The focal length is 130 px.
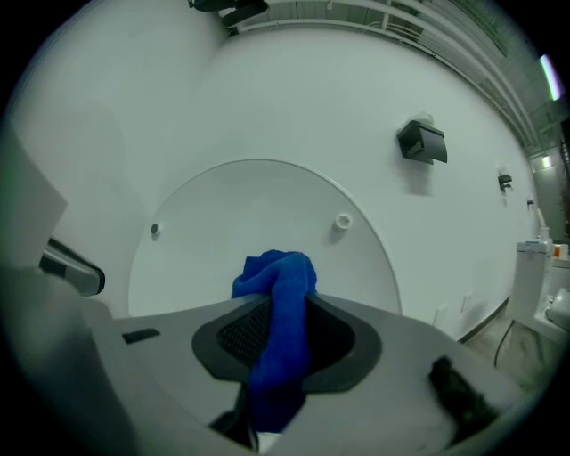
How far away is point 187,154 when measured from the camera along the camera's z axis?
47.0cm

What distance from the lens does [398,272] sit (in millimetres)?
369

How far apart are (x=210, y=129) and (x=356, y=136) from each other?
1.954 feet

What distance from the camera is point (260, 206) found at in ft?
0.488

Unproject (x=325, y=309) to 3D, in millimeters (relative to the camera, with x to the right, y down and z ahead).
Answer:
(24, 51, 74)

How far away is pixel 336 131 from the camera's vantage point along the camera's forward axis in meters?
0.407

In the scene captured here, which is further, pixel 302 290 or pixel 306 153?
pixel 306 153

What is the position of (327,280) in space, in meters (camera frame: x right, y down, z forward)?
(0.039, 0.052, 0.124)

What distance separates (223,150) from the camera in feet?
1.477

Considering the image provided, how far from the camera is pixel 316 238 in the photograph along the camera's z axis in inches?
5.22

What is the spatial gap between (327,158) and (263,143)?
23.2 centimetres

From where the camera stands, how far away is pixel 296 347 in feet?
0.260

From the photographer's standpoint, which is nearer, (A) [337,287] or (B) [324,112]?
(A) [337,287]

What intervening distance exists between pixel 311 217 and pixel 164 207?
0.212m

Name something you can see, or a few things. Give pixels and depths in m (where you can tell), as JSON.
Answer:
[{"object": "cloth", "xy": [280, 320], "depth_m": 0.089}, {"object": "black fitting", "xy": [420, 141]}, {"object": "lid", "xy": [259, 200], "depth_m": 0.149}]

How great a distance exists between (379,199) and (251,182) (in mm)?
418

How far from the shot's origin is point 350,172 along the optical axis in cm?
39.9

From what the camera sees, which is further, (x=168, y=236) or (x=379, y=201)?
(x=379, y=201)
